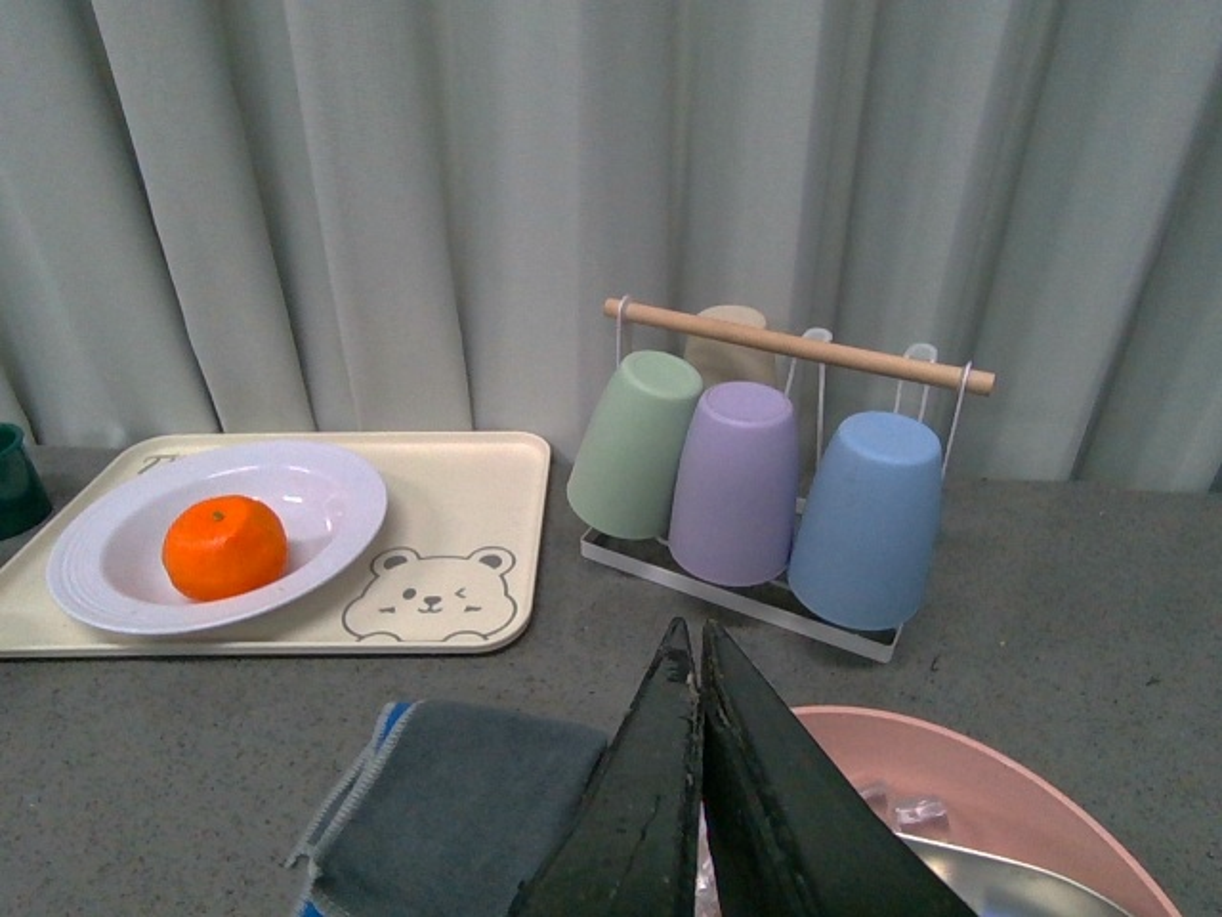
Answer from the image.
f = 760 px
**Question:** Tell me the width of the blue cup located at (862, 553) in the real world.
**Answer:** 6.7 centimeters

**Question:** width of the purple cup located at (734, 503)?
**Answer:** 6.8 centimeters

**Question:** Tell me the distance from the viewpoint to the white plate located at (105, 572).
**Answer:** 50.2 centimeters

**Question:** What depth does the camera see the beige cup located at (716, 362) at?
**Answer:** 52.8 centimeters

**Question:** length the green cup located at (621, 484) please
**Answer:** 12.0 centimeters

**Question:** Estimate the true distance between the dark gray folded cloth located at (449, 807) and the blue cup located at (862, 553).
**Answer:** 24.3 centimeters

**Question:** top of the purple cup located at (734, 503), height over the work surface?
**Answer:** 16.1 centimeters

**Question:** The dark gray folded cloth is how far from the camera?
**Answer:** 36.5 centimeters

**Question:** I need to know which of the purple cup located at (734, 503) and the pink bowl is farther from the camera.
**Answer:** the purple cup

